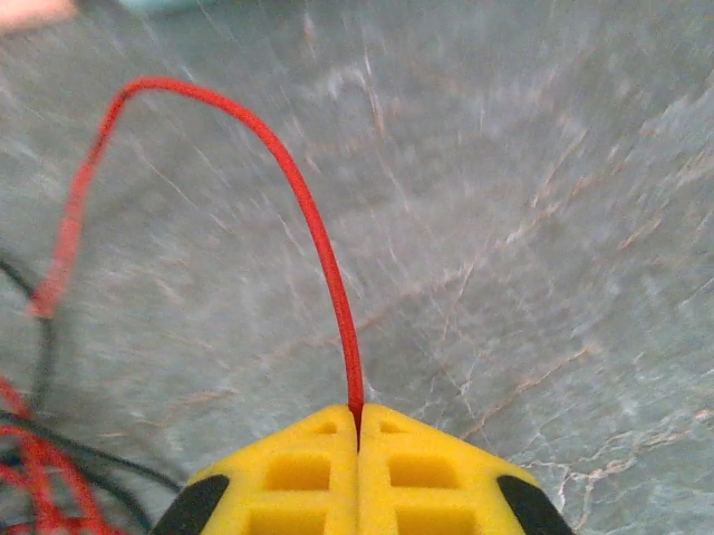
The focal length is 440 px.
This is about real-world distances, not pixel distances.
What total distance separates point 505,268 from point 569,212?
0.105 feet

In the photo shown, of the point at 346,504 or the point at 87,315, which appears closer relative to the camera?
the point at 346,504

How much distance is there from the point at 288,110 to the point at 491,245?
97 millimetres

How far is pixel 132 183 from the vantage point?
0.177 metres

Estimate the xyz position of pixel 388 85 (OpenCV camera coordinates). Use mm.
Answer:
(11, -72, 174)

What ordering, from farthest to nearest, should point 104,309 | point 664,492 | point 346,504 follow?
point 104,309, point 664,492, point 346,504

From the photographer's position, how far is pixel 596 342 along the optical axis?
156mm

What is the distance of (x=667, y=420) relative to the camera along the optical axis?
0.151 meters

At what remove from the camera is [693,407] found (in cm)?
15.1

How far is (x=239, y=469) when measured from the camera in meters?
0.065

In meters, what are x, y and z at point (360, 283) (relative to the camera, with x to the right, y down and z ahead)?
(0.000, 0.007, 0.165)

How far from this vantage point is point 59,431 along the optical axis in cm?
16.7

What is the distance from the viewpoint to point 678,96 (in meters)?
0.165

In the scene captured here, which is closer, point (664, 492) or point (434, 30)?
point (664, 492)

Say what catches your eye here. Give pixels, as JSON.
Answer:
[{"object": "red cable", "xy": [318, 239]}]

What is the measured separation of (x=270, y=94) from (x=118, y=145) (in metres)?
0.067

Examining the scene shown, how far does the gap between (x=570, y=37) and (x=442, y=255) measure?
0.334 ft

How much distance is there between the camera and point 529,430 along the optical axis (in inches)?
6.07
